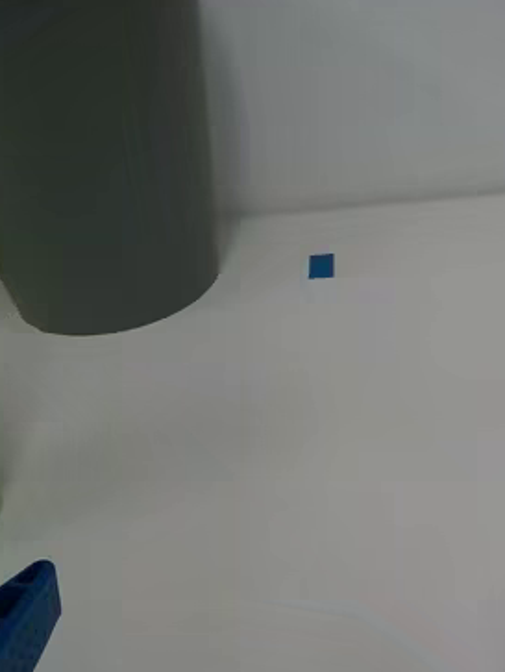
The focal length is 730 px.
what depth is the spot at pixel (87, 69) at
413 mm.
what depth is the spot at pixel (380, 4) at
557 mm.
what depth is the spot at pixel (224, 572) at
330 mm.
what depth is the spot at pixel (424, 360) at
445 mm.
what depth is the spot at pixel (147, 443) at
415 mm.
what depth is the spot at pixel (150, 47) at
428 mm.
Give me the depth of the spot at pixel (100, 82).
421 mm.
